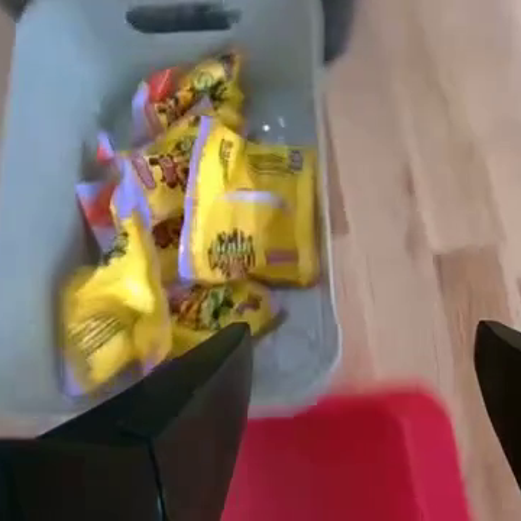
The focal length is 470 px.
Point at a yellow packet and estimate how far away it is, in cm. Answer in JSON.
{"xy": [251, 200], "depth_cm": 24.2}
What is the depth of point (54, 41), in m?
0.227
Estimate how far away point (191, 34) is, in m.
0.246
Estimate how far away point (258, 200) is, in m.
0.243
